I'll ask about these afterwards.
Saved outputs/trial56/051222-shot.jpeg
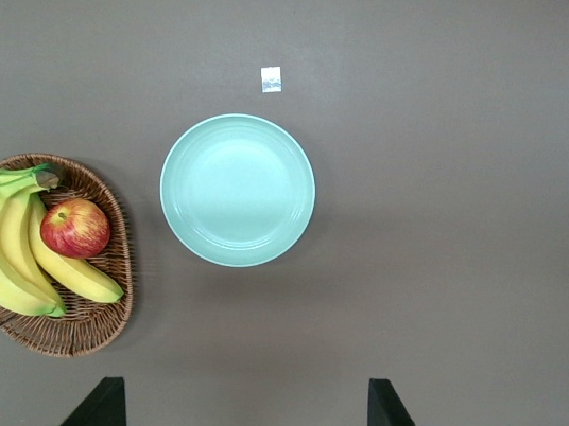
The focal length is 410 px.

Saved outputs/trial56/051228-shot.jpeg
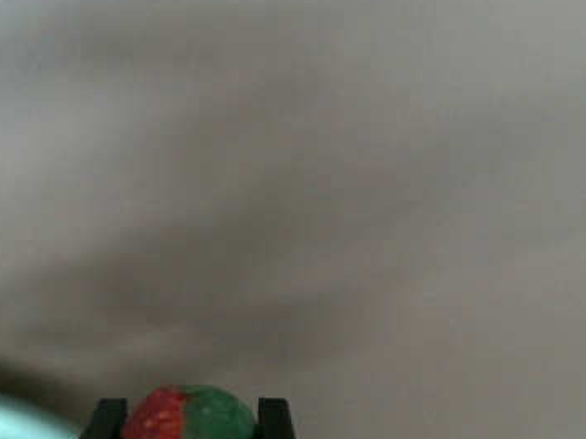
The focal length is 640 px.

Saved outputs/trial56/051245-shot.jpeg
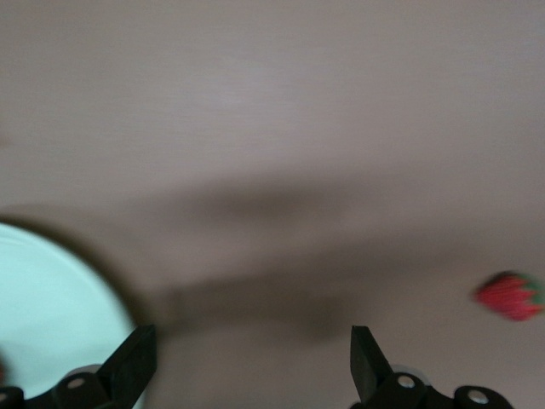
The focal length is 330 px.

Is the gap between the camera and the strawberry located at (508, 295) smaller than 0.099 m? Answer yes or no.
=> no
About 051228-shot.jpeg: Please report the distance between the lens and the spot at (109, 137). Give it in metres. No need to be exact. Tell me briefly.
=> About 0.19 m.
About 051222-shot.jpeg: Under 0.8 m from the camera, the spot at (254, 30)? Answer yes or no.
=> yes
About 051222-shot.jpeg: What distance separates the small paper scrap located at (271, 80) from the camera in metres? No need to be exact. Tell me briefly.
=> Depth: 0.52 m.
